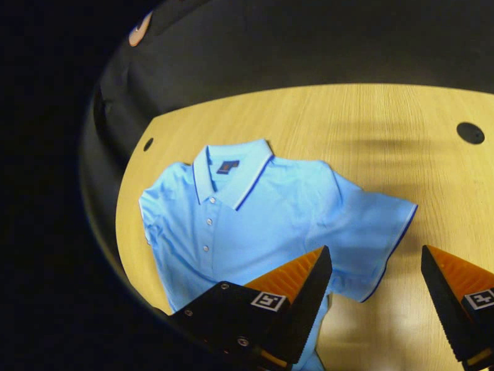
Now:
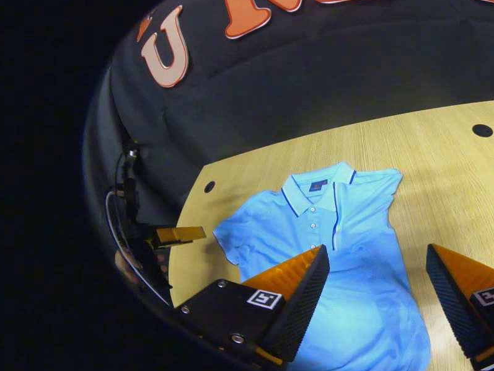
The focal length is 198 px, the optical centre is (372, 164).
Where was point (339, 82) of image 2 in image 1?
[289, 30]
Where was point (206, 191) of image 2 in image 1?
[145, 149]
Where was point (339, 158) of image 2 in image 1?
[265, 131]
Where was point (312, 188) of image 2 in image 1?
[220, 170]
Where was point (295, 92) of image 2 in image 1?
[236, 40]
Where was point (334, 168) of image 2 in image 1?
[250, 146]
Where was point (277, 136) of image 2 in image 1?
[216, 92]
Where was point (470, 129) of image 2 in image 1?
[453, 127]
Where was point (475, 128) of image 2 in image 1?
[462, 126]
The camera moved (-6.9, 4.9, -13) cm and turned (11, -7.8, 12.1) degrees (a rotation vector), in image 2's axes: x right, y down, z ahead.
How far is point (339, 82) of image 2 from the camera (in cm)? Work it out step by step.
Match in image 1: (289, 30)
Lens distortion: too large to triangulate
Estimated depth ≈ 42.7 cm
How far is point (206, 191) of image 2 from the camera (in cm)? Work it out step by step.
Match in image 1: (145, 149)
Lens distortion: too large to triangulate
Estimated depth ≈ 47.2 cm
